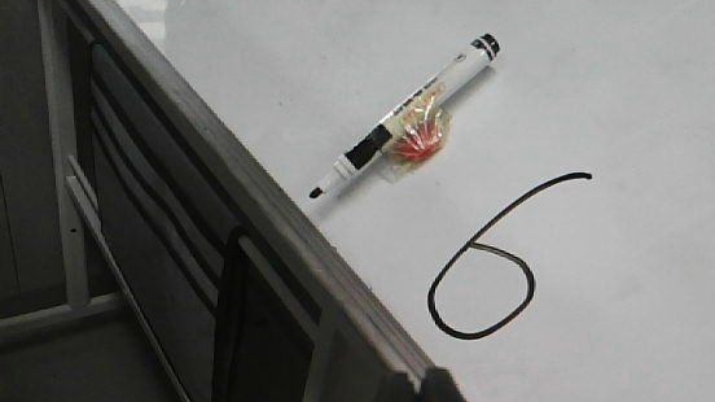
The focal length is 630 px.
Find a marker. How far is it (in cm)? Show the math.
Pixel: (482, 51)
Opposite edges: (311, 197), (495, 40)
Span in the image = √((495 − 311)² + (197 − 40)²) = 242 px
Real span ≈ 14.6 cm
Distance from the camera = focal length × real span ÷ span in the image = 630 × 14.6 ÷ 242 = 38.0 cm
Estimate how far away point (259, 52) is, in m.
0.47
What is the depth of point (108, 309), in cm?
126.8
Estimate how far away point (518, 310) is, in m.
0.31
